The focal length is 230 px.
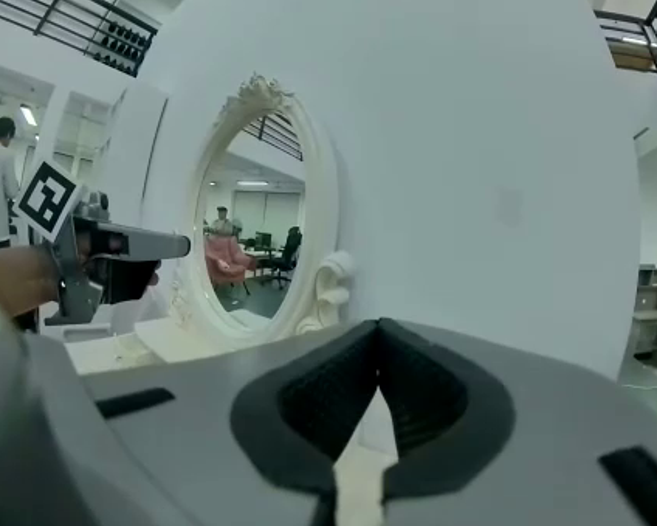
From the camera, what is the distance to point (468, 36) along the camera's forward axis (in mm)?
242

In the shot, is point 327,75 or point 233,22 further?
point 233,22

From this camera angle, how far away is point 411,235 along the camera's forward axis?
1.128 feet

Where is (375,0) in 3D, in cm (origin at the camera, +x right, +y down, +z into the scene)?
(7.4, -58.0, 31.5)

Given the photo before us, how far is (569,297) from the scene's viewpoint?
233 millimetres

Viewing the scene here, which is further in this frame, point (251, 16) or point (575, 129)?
point (251, 16)

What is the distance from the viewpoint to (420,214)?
13.10 inches

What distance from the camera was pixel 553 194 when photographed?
0.227 metres

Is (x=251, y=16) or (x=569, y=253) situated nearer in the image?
(x=569, y=253)

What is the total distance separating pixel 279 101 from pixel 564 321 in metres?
0.678

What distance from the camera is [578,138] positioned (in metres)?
0.190

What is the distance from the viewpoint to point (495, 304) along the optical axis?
0.292 metres

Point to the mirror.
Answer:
[256, 216]

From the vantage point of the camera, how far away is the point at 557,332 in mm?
247

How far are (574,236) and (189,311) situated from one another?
2.953 ft

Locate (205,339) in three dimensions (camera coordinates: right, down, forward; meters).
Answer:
(-0.343, 0.217, 0.648)

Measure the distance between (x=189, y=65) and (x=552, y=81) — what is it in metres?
1.245

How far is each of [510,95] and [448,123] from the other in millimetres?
117
